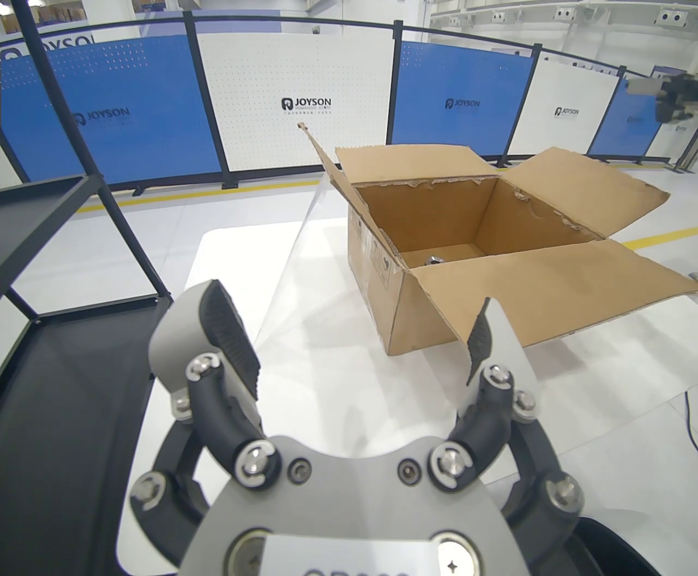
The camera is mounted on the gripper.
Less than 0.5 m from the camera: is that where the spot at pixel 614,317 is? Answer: Yes.
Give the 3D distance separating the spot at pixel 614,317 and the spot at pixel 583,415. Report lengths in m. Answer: 0.195 m.
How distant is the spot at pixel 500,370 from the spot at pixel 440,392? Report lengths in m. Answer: 0.283 m.
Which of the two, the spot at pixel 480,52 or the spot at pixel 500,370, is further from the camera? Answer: The spot at pixel 480,52.
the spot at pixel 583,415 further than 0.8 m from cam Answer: No.
